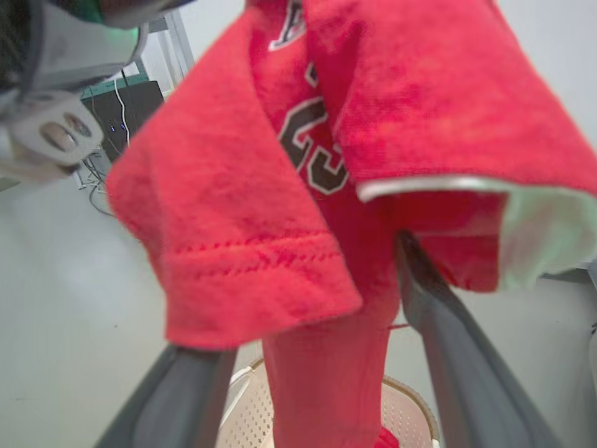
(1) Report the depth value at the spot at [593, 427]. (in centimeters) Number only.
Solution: 42.4
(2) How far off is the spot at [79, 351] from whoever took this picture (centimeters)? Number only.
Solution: 82.0
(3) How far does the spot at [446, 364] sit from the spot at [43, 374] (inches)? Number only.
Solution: 40.2
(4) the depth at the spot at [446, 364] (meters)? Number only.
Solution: 0.061
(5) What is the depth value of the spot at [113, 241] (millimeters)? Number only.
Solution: 1281
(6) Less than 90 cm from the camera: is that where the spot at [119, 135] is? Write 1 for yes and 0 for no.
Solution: 0
